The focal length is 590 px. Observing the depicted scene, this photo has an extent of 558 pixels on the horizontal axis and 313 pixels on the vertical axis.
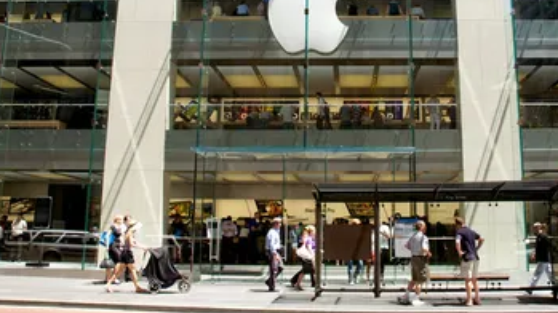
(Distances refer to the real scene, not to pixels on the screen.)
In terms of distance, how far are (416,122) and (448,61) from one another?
3.31m

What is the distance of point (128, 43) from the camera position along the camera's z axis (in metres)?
21.0

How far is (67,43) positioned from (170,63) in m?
3.83

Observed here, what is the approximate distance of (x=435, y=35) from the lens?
19.9m

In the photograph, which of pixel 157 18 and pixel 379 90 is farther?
pixel 379 90

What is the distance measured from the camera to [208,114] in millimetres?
20392

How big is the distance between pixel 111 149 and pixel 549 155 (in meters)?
14.7

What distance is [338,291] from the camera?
527 inches

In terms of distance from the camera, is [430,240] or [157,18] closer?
[430,240]

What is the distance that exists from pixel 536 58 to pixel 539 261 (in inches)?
341

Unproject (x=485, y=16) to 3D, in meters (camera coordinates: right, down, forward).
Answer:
(7.13, -4.84, 19.67)

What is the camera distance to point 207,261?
18911mm

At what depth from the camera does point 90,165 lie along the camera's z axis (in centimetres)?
2020

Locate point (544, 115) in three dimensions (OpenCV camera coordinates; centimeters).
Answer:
(901, -137, 1928)

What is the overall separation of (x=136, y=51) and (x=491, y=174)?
41.8 ft

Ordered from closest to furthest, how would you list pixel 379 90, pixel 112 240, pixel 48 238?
pixel 112 240 < pixel 48 238 < pixel 379 90

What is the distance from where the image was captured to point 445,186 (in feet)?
40.9

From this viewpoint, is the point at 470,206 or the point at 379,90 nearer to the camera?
the point at 470,206

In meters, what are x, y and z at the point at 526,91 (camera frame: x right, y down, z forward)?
(8.62, -2.24, 19.79)

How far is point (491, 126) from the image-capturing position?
19127mm

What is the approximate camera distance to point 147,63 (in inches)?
819

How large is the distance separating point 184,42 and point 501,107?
36.3ft

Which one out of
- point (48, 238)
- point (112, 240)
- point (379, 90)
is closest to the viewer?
point (112, 240)
